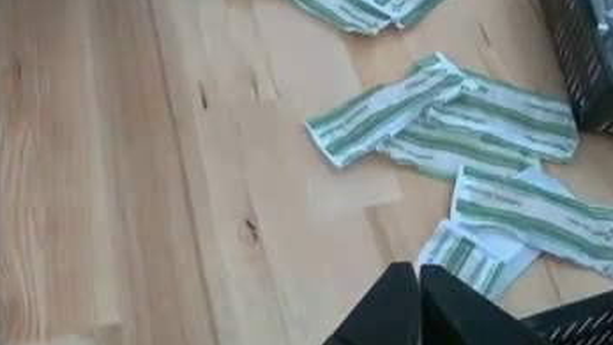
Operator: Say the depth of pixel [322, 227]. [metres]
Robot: 0.257 m
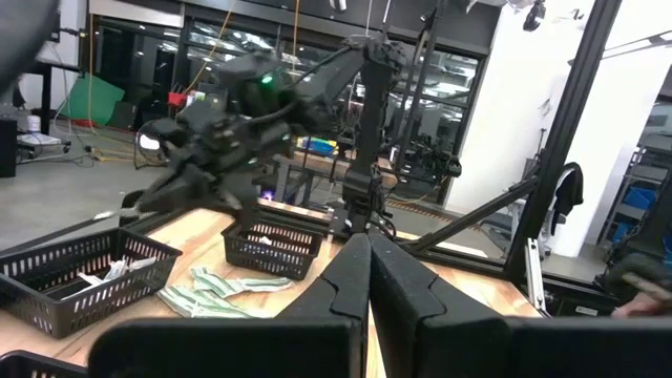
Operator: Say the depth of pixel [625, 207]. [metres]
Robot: 3.380 m
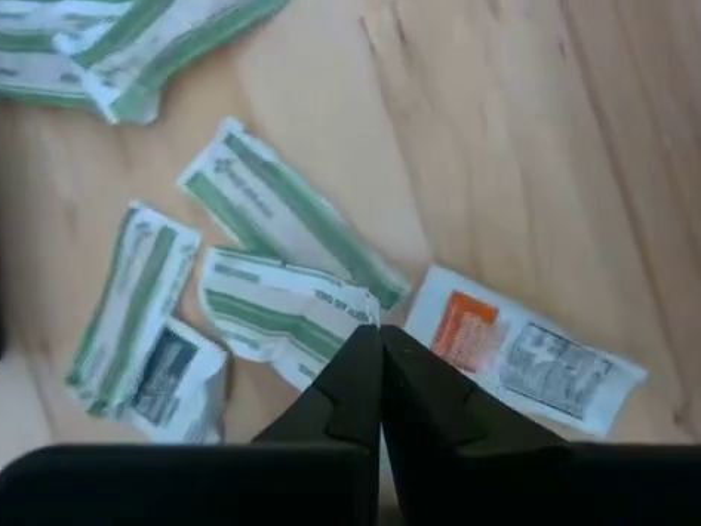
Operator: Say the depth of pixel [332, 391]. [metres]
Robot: 0.072 m
